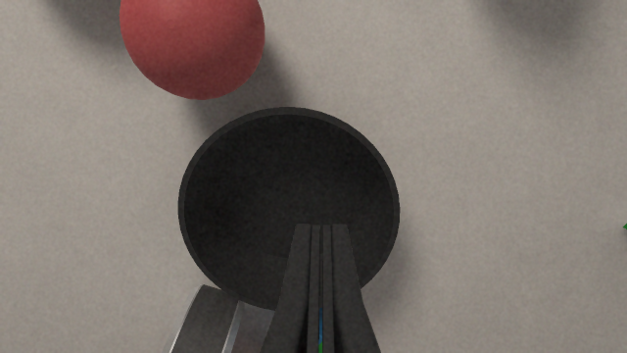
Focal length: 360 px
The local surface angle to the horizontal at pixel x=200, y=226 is 78 deg.
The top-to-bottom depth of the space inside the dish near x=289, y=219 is 4 centimetres.
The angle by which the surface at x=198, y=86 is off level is 52 deg.
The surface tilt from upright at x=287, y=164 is 90 deg.
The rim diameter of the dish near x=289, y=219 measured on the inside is 12 centimetres.
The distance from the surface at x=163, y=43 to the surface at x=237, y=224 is 13 centimetres.
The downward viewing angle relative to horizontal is 72 deg.
